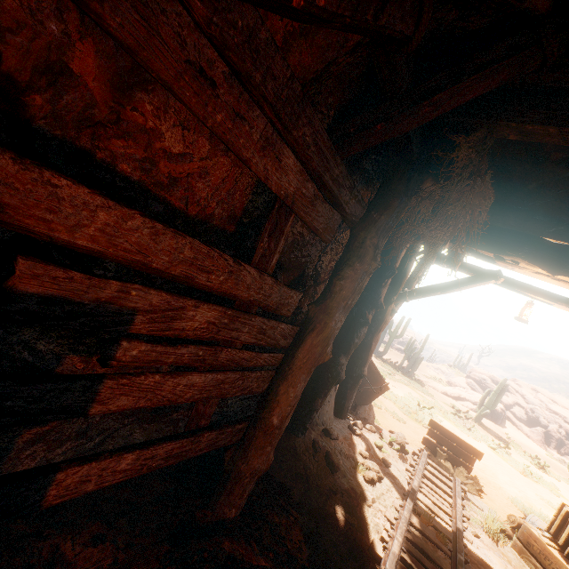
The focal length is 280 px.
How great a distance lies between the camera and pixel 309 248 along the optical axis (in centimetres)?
299

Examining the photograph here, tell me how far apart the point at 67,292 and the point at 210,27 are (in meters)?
1.16

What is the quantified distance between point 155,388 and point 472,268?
6.61 m

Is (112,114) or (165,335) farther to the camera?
(165,335)

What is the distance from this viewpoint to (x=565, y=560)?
4.35 metres

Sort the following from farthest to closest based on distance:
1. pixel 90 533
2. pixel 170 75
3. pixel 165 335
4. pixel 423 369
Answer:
pixel 423 369 > pixel 90 533 > pixel 165 335 > pixel 170 75

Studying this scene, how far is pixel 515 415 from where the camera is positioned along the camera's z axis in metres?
26.2

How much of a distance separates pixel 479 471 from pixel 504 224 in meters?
9.89

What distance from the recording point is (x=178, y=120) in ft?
4.73

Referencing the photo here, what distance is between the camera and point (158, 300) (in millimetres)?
1429

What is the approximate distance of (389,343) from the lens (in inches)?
1008

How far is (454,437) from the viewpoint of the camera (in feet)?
21.8

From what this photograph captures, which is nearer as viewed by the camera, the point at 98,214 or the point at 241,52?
the point at 98,214

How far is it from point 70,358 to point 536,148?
392 centimetres

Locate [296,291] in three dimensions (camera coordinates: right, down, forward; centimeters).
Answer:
(10, 6, 235)

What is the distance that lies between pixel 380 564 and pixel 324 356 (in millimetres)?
2633

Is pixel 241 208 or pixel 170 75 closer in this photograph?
pixel 170 75

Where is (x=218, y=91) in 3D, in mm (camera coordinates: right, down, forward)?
(-279, -813, 1196)

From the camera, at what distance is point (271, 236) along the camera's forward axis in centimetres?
197

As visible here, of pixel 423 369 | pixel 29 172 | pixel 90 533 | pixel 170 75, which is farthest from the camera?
pixel 423 369

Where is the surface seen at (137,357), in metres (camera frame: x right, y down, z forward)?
(-0.77, 0.38, 1.49)

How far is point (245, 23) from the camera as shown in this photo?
3.82ft

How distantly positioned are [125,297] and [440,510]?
6.04 meters
